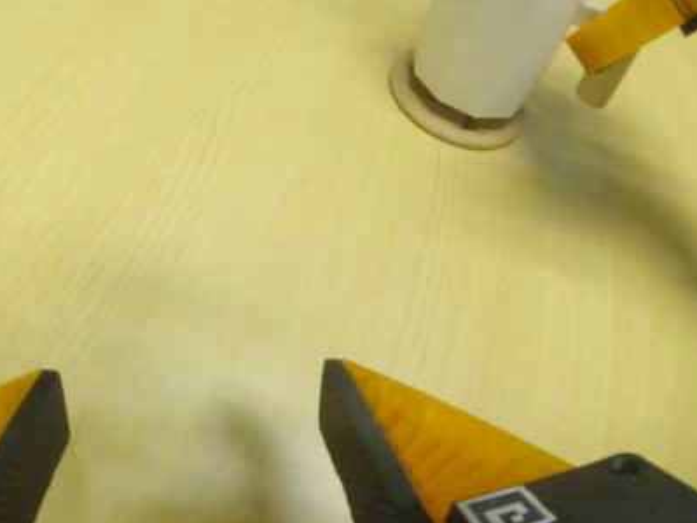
I'd like the distance from the camera to pixel (392, 457). I need it in centimetres. Digits only.

11.8

Are the camera and pixel (86, 371) less than 10 centimetres apart? (Y/N)

N

Which is the more distant of pixel (605, 315) and pixel (594, 39)?

pixel (605, 315)

Estimate the distance between the camera and pixel (131, 170). I need it in centimetres. Digits only.

28.2

